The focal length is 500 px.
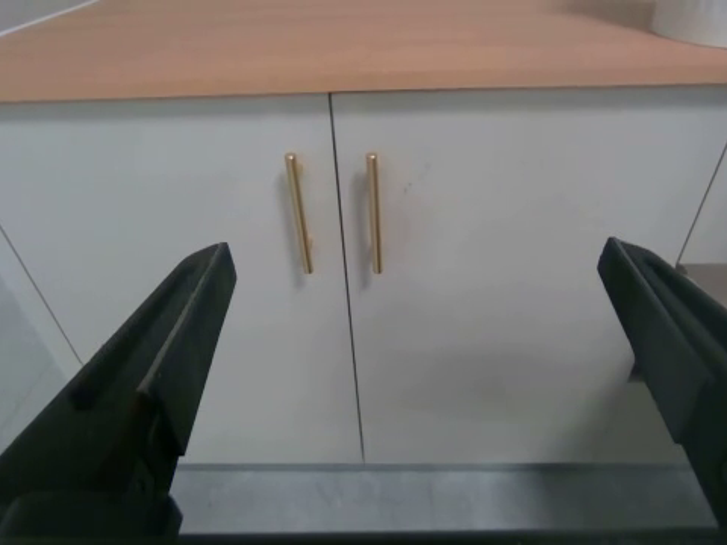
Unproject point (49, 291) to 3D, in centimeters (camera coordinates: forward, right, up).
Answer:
(63.8, -39.9, -2.4)

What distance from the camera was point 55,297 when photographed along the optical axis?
643 mm

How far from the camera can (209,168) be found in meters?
0.524

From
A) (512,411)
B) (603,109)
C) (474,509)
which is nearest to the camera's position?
(603,109)

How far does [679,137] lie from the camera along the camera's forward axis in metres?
0.487

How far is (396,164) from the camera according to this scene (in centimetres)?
51.4

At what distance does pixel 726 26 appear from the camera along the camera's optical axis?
458 millimetres

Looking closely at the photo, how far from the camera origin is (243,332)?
674 millimetres

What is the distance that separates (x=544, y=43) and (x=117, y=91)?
42.8cm

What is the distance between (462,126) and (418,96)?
54 mm

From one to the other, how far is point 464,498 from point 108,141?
81.8 cm

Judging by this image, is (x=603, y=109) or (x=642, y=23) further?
(x=642, y=23)

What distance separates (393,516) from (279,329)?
463mm

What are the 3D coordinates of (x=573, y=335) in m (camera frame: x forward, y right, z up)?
(0.668, 0.291, -0.087)

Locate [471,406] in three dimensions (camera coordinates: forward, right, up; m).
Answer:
(0.772, 0.173, -0.213)

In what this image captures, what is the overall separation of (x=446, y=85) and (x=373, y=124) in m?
0.080

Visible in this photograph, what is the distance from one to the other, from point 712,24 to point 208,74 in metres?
0.488

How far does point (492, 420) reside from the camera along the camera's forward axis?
2.596 ft

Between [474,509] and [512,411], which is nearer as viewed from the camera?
[512,411]

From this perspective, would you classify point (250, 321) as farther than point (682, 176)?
Yes

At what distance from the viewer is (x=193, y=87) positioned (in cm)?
46.3

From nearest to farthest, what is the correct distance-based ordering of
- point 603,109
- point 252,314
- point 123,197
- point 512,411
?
point 603,109 < point 123,197 < point 252,314 < point 512,411

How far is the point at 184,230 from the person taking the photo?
0.575 meters
